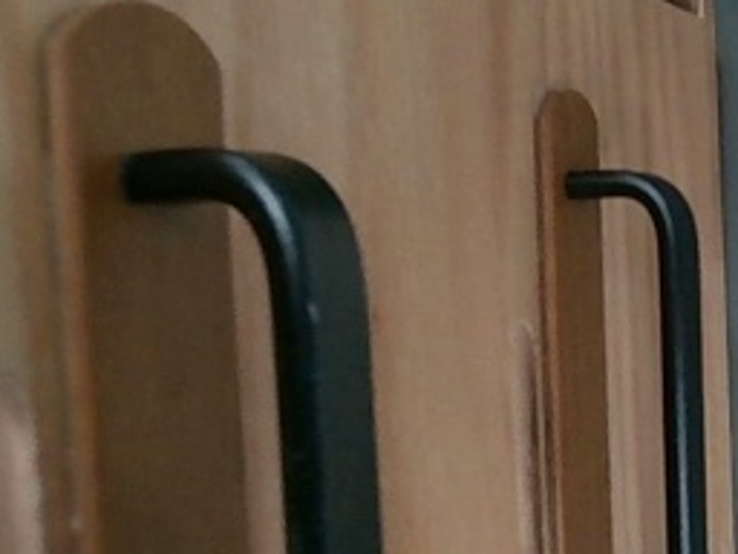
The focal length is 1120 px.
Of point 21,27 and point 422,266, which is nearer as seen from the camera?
point 21,27

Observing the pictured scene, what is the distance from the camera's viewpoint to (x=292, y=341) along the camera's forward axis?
144mm

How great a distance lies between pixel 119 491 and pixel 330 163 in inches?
2.72

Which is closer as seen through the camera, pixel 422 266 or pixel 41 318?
pixel 41 318

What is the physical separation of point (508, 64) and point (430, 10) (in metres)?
0.03

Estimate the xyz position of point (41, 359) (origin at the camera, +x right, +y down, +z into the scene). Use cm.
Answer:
(-4.0, 1.0, 15.0)

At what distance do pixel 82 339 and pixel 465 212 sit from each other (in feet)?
0.33

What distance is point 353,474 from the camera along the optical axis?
0.485 feet

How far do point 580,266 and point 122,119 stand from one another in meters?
0.14

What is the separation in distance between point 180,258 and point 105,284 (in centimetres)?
1.4

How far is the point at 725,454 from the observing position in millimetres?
378

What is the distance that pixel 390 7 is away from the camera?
0.22 meters

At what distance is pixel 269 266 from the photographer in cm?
14.7

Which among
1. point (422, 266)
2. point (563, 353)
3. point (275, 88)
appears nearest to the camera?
point (275, 88)

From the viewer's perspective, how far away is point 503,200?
24.8cm

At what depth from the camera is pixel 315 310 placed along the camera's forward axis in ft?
0.47

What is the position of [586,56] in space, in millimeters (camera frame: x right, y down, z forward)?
(57, -58, 289)

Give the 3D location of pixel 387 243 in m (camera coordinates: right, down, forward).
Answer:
(0.004, -0.006, 0.212)

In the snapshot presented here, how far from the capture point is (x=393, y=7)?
0.22 m

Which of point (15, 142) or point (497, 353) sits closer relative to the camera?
point (15, 142)

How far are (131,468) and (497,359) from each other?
0.337 ft

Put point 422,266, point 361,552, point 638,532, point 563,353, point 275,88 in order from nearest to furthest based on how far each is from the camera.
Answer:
1. point 361,552
2. point 275,88
3. point 422,266
4. point 563,353
5. point 638,532

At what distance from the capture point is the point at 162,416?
16.5 cm
